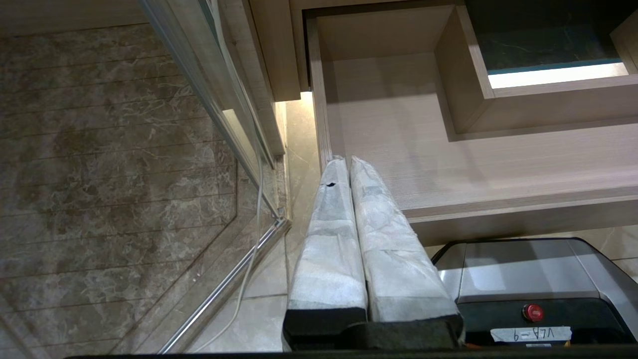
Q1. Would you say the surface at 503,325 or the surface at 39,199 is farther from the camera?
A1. surface at 39,199

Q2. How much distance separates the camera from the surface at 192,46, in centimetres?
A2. 26.7

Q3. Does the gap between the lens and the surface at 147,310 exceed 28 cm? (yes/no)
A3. yes

